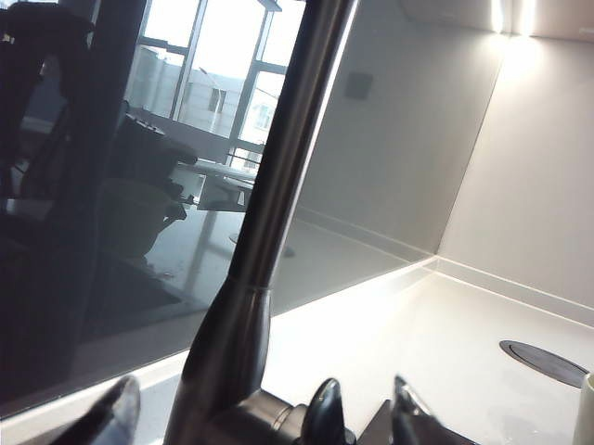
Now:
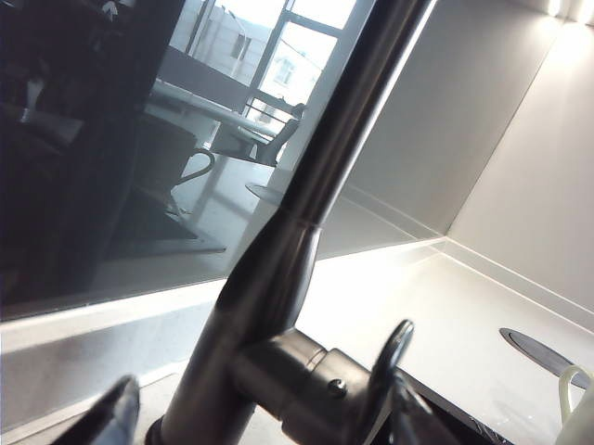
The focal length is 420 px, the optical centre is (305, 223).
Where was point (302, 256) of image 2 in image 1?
[255, 320]
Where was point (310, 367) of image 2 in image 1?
[276, 427]
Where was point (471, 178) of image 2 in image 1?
[449, 195]
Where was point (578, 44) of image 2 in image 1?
[529, 54]
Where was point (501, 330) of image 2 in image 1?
[501, 343]
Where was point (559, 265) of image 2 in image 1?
[551, 267]
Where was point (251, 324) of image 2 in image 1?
[216, 394]
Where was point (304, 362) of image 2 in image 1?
[271, 423]
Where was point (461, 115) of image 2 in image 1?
[424, 140]
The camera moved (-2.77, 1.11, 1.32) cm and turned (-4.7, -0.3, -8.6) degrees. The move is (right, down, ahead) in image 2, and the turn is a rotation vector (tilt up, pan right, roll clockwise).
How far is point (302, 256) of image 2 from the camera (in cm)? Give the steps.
Match in image 1: (255, 320)
Lens distortion: small
Without the rotation = (255, 320) rotated by (4.7, 0.3, 8.6) degrees = (247, 276)
Parallax in x = 247 − 302 = -55 px
Pixels from centre = 247 − 305 = -58 px
Depth = (focal length × move right − pixels from centre × move ahead) / parallax = (420 × (-2.77) − (-58) × 1.32) / (-55) = (-1163.4 − (-76.56)) / (-55) = -1086.84 / (-55) = 19.8 cm
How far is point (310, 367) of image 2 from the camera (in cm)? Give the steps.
Match in image 1: (276, 427)
Lens distortion: small
Without the rotation = (276, 427) rotated by (4.7, 0.3, 8.6) degrees = (253, 380)
Parallax in x = 253 − 310 = -57 px
Pixels from centre = 253 − 305 = -52 px
Depth = (focal length × move right − pixels from centre × move ahead) / parallax = (420 × (-2.77) − (-52) × 1.32) / (-57) = (-1163.4 − (-68.64)) / (-57) = -1094.76 / (-57) = 19.2 cm
